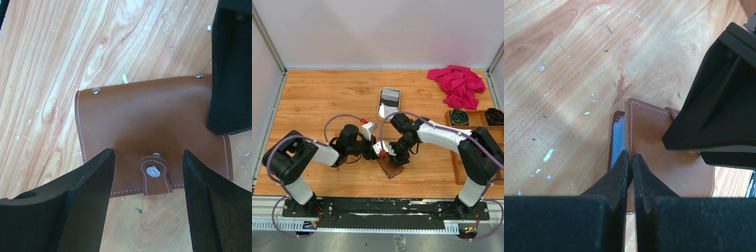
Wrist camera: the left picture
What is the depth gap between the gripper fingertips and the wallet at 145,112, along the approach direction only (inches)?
0.9 in.
